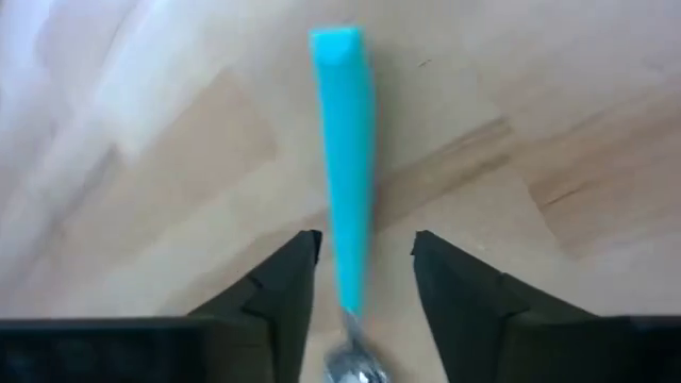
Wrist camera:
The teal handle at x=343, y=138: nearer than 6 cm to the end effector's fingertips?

Yes.

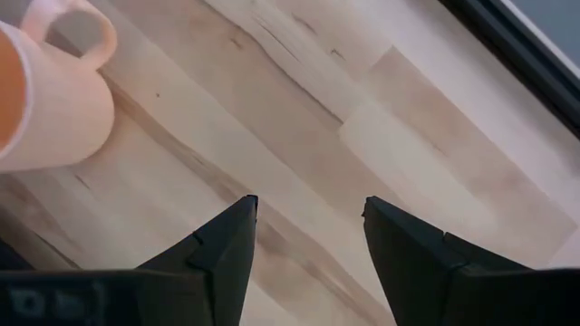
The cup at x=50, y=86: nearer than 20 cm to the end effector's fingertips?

Yes.

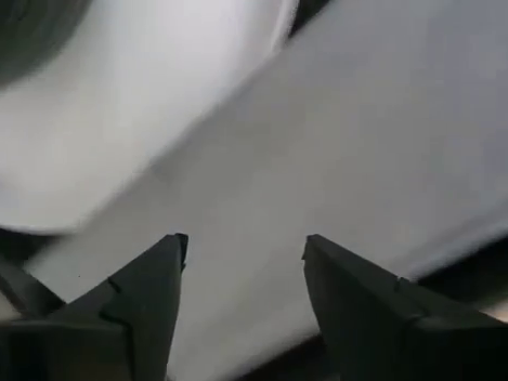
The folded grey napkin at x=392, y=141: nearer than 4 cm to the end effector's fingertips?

No.

